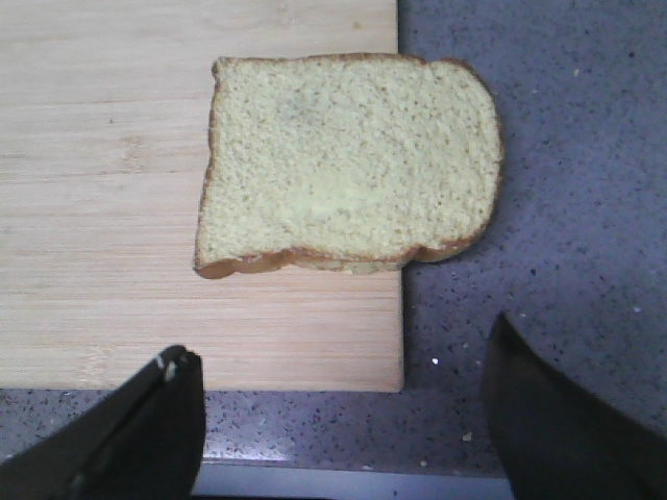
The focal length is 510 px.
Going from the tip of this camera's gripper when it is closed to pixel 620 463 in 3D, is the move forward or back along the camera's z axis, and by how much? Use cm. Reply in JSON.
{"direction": "back", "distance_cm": 5.0}

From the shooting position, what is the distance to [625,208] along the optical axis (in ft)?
0.839

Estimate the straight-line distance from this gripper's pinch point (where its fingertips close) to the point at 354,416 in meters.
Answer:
0.131

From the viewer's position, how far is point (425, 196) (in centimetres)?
23.3

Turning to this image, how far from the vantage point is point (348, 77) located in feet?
0.848

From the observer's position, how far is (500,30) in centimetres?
29.9

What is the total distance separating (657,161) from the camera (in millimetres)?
262

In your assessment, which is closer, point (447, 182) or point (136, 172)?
point (447, 182)

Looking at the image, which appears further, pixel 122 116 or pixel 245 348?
pixel 122 116

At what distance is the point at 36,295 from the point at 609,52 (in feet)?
1.079

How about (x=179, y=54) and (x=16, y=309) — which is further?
(x=179, y=54)

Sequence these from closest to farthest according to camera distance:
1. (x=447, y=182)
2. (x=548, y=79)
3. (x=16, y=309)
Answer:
(x=447, y=182) < (x=16, y=309) < (x=548, y=79)

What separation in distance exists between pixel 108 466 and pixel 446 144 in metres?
0.203

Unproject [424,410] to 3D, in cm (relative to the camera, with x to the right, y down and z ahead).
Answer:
(4.3, 7.9, 23.5)

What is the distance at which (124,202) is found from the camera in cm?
27.0

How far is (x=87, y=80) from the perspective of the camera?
29.8cm

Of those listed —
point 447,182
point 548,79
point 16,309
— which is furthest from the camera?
point 548,79

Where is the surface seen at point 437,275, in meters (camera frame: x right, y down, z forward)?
(0.053, 0.019, 0.255)

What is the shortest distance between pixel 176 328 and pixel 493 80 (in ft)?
0.704

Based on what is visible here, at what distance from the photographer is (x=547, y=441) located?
8.5 cm

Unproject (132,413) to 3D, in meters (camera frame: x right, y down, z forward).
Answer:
(-0.032, 0.029, 0.085)

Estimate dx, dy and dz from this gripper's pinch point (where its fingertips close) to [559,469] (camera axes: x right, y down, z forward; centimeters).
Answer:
(3.3, 0.4, -3.5)

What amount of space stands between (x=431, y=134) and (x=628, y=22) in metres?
0.149

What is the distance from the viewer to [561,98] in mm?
280

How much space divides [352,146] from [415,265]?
6.7 centimetres

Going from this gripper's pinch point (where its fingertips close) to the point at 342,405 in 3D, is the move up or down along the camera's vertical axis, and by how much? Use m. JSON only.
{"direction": "down", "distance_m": 0.046}

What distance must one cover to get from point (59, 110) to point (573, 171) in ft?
0.924
